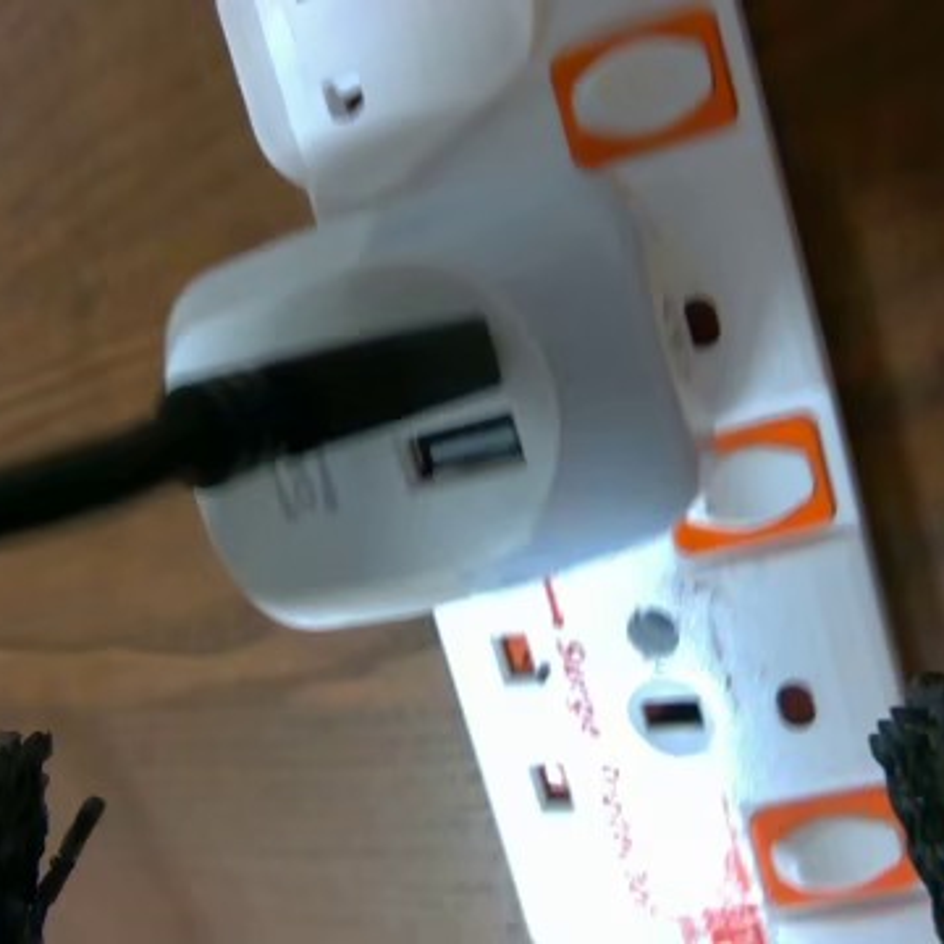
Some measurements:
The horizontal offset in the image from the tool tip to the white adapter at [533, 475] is 1 cm right.
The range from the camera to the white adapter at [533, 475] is 9 cm.
